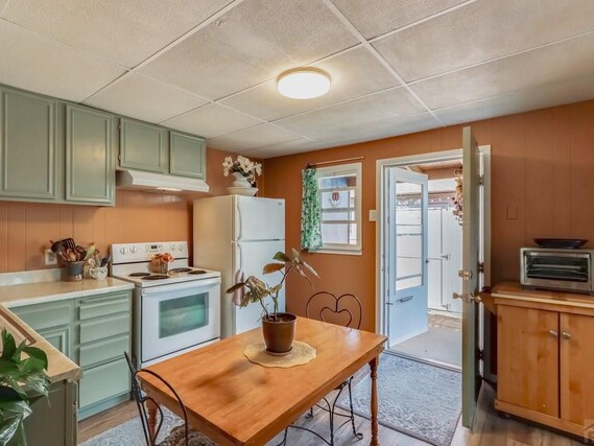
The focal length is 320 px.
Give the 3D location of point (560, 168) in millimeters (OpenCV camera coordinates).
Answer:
(2041, -422, 2542)

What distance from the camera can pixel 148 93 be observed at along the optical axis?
2272 mm

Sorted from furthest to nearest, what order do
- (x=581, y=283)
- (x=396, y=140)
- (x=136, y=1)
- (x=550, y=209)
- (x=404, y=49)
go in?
(x=396, y=140), (x=550, y=209), (x=581, y=283), (x=404, y=49), (x=136, y=1)

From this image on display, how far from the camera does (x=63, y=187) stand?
239 centimetres

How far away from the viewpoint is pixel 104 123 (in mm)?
2612

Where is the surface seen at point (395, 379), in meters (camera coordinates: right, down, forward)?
(0.87, 1.39, 2.87)

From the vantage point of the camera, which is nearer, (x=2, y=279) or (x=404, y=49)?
(x=404, y=49)

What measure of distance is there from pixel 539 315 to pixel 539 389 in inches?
19.1

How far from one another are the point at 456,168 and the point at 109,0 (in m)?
4.79

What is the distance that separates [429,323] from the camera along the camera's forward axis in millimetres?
4563

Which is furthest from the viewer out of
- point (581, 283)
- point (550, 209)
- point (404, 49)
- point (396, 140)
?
point (396, 140)

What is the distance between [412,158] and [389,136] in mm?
342

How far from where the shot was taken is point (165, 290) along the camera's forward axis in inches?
105

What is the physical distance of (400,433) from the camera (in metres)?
2.15

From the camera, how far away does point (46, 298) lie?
2035 mm

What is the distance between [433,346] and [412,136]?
2.33 metres

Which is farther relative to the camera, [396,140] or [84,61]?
[396,140]

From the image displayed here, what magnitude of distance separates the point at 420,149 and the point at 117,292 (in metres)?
2.98

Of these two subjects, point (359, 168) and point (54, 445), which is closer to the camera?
point (54, 445)

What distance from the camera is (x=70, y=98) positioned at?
2.34m

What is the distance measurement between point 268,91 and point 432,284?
425 centimetres

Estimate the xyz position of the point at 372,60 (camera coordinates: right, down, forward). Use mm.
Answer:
(430, -935, 1858)

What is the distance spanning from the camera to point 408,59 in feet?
6.06
